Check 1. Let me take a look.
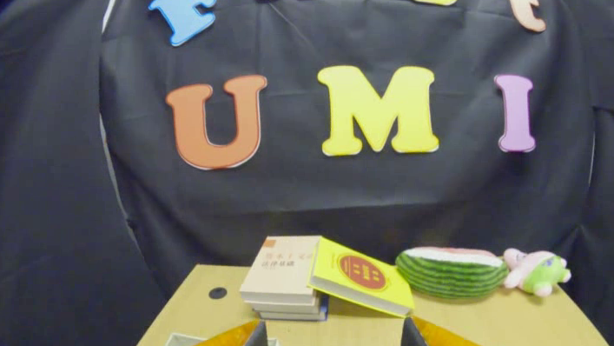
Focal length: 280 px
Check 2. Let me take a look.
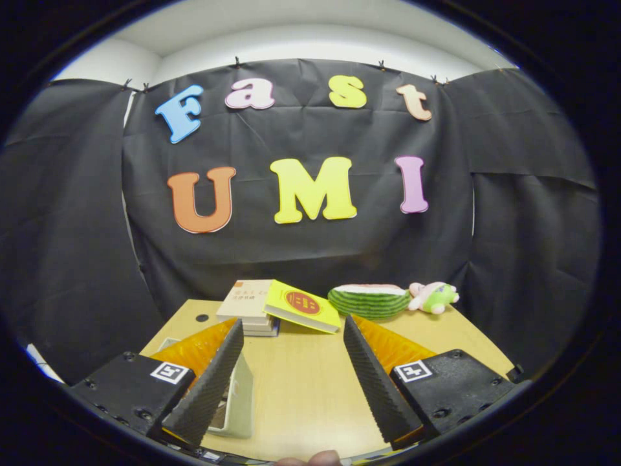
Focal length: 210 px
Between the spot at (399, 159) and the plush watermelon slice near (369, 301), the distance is 0.69 meters.
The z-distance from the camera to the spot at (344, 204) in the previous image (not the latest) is 0.82 meters.
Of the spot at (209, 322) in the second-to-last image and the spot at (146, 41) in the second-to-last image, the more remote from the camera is the spot at (146, 41) in the second-to-last image.
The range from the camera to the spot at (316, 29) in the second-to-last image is 0.72 meters.
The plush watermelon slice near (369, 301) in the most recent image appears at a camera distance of 0.64 meters.
